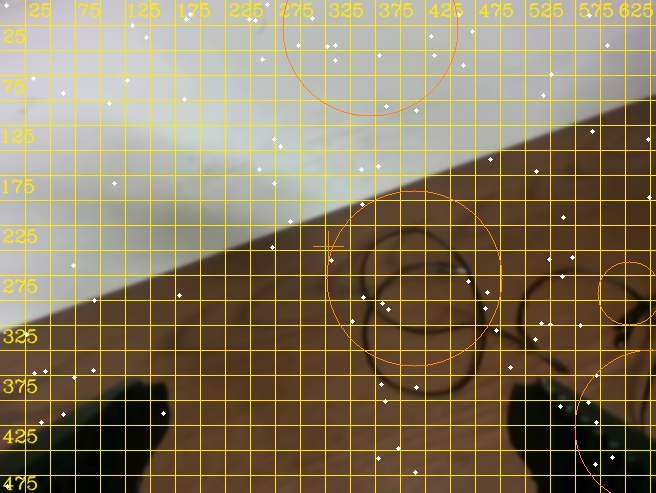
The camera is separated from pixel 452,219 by twenty-five inches.
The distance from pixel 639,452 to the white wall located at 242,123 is seventeen inches.
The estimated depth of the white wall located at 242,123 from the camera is eighteen inches.
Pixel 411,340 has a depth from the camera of twenty-one inches.
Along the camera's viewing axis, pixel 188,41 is fourteen inches out.
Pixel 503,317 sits twenty-one inches from the camera.
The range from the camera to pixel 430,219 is twenty-five inches.
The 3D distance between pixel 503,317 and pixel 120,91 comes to nineteen inches.
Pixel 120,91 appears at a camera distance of fifteen inches.
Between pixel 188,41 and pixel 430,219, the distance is fifteen inches.
